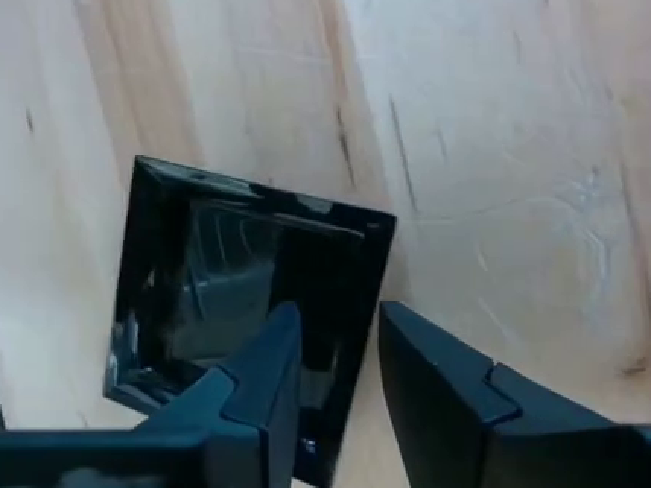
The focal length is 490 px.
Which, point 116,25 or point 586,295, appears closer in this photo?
point 586,295

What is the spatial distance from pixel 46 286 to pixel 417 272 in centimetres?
11.0

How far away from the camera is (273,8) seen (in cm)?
11.5

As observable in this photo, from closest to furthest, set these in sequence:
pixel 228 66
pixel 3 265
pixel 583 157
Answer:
pixel 583 157 → pixel 228 66 → pixel 3 265

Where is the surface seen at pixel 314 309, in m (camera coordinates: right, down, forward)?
(-0.003, 0.015, 0.117)

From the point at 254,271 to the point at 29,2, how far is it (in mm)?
102

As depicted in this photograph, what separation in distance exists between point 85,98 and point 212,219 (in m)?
0.052

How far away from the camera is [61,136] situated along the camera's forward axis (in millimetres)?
138

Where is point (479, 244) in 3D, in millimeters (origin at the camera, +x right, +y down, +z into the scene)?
(33, 0, 107)

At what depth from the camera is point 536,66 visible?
10.0 centimetres

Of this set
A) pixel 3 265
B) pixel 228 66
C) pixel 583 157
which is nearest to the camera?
pixel 583 157

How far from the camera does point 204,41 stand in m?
0.121

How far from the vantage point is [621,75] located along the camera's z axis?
3.76 inches

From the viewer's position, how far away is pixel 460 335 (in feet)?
0.360

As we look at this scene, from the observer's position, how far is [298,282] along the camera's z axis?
118 millimetres

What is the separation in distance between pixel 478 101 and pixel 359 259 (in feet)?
0.137

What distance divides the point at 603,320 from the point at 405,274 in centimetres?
4.0

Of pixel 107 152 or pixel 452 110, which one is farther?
pixel 107 152

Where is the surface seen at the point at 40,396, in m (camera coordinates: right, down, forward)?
(-0.090, 0.048, 0.151)

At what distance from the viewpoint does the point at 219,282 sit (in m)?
0.125

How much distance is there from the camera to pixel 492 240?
10.6 cm

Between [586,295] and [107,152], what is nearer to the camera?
[586,295]

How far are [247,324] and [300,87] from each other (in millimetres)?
59
